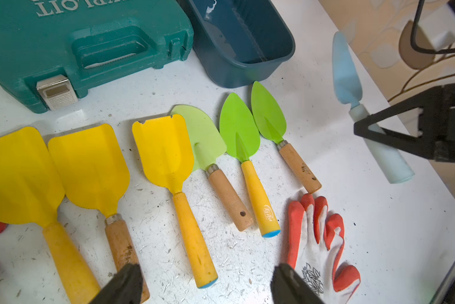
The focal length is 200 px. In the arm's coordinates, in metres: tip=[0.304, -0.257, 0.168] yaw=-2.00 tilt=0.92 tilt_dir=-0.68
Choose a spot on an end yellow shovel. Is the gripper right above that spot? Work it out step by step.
End yellow shovel: pixel (7, 172)
Going straight down, the gripper lands at: (165, 262)
Gap right in the picture ≈ -0.171 m
Gap up in the picture ≈ 0.080 m
Picture right, in the arm's axes = (cos(yaw), sin(yaw)) = (cos(-2.00), sin(-2.00)) = (-0.416, -0.909)
Picture up, in the arm's axes = (-sin(yaw), cos(yaw)) = (0.909, -0.416)
Move = gap right × picture right + gap up × picture up = -0.171 × (-0.416, -0.909) + 0.080 × (0.909, -0.416) = (0.144, 0.122) m
Target = tip + move = (0.304, -0.257) + (0.144, 0.122) = (0.448, -0.135) m
Distance to move = √(0.144² + 0.122²) = 0.189 m
Lined up (within 0.02 m)? 0.189 ≥ 0.02, so no
